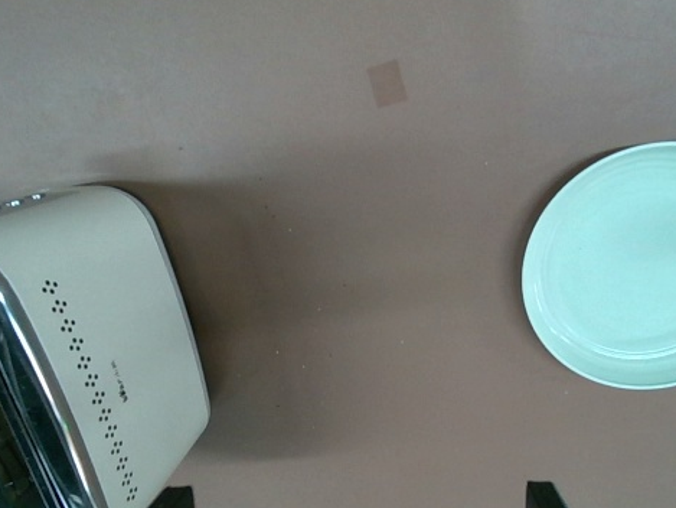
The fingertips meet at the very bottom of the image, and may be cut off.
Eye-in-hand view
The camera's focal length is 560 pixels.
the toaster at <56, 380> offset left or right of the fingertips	19.7cm left
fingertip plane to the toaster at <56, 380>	16.9cm
